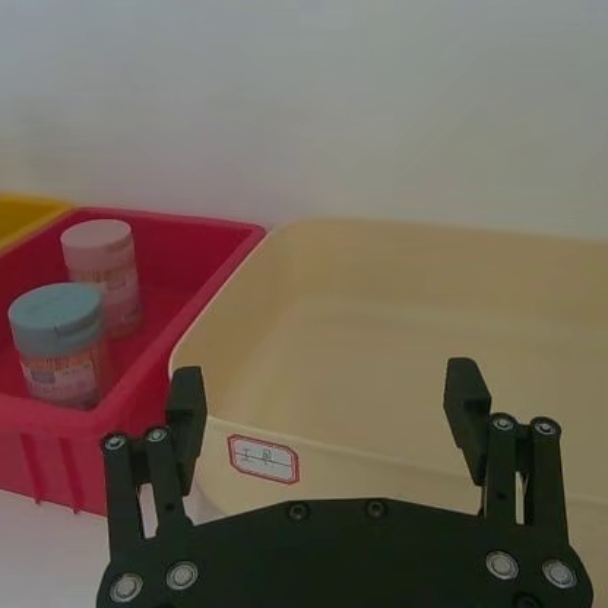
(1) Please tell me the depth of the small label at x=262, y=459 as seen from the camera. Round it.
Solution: Relative to the camera, the small label at x=262, y=459 sits at a depth of 23 centimetres.
